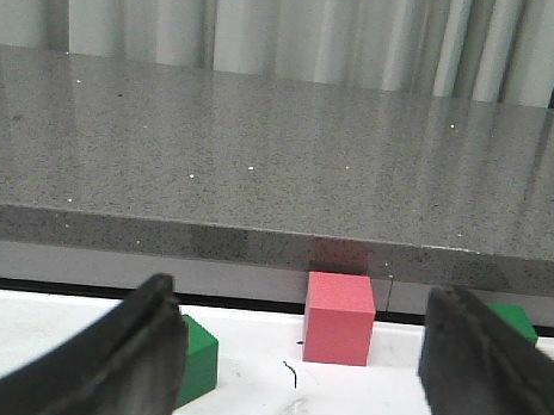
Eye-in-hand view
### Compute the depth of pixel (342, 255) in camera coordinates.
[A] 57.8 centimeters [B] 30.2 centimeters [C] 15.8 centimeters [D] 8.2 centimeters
[A]

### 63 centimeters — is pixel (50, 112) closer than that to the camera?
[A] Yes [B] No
[B]

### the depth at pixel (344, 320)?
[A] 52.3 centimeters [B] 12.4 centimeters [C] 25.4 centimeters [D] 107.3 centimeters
[A]

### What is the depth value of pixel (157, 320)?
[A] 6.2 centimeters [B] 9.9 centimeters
[B]

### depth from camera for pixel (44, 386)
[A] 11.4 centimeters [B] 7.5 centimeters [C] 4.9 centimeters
[B]

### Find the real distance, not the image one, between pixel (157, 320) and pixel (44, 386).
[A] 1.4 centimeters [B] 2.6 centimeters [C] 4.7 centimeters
[B]

